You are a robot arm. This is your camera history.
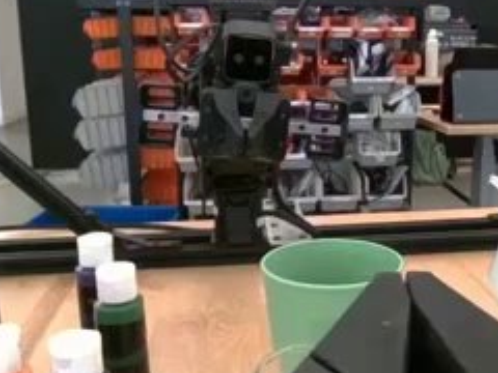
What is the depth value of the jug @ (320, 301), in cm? Seen from the camera, the jug @ (320, 301) lies at a depth of 36 centimetres.
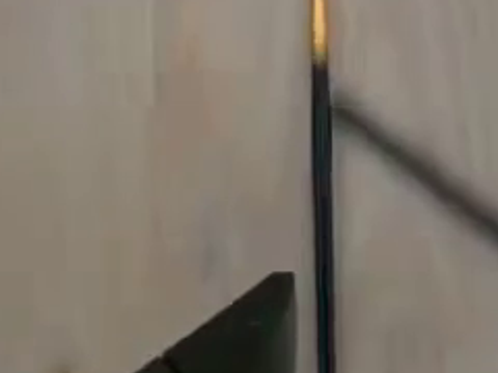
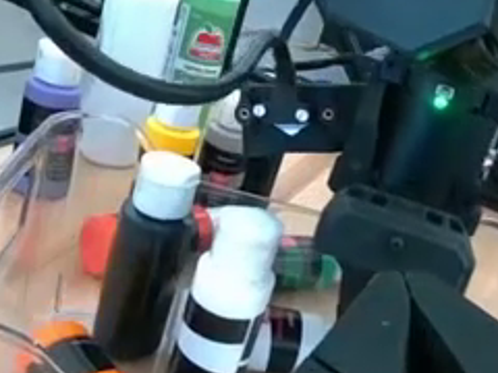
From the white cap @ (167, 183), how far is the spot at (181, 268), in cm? Measured in 3D, the distance from the white cap @ (167, 183) to the spot at (181, 268) is 4 centimetres.
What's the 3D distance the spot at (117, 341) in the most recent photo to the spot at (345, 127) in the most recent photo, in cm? The segment joining the spot at (117, 341) in the most recent photo and the spot at (345, 127) in the most recent photo has a length of 14 centimetres.
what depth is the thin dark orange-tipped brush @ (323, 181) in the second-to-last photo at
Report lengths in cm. The distance between the camera and the thin dark orange-tipped brush @ (323, 181) in the second-to-last photo comes out to 17 centimetres.
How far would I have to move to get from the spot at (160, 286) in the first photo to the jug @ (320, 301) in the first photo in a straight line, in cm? Measured point to point, the spot at (160, 286) in the first photo and the jug @ (320, 301) in the first photo are 35 centimetres apart.
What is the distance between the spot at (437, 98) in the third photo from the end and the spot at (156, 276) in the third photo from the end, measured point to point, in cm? Between the spot at (437, 98) in the third photo from the end and the spot at (156, 276) in the third photo from the end, the distance is 160 centimetres.
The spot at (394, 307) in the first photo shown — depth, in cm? In camera coordinates, the spot at (394, 307) in the first photo shown has a depth of 9 centimetres.
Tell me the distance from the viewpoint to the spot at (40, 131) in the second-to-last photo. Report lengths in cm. Looking through the camera, the spot at (40, 131) in the second-to-last photo is about 17 centimetres away.
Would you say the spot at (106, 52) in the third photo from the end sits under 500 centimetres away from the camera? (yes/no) yes
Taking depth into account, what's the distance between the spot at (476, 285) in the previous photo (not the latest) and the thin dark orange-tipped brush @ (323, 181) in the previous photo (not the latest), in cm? The distance from the spot at (476, 285) in the previous photo (not the latest) to the thin dark orange-tipped brush @ (323, 181) in the previous photo (not the latest) is 5 centimetres.
